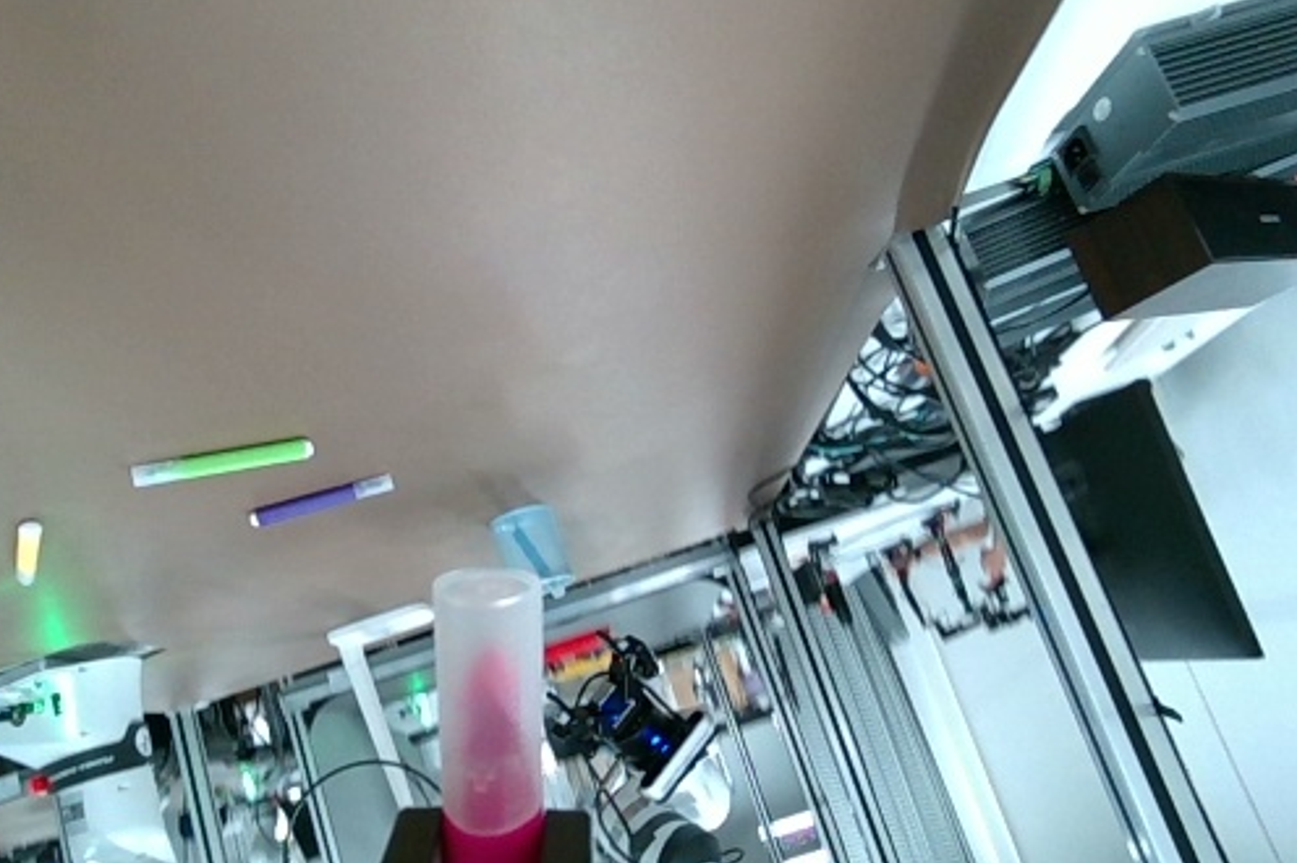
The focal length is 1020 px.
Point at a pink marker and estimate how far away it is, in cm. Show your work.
Location: (485, 605)
Edges: (445, 835), (539, 835)
Span in pixels = 539 − 445 = 94 px
True span ≈ 1.3 cm
Distance = focal length × true span / span in pixels = 1020 × 1.3 / 94 = 14.1 cm
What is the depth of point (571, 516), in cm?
138.5
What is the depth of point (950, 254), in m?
0.77
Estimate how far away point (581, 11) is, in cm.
42.8
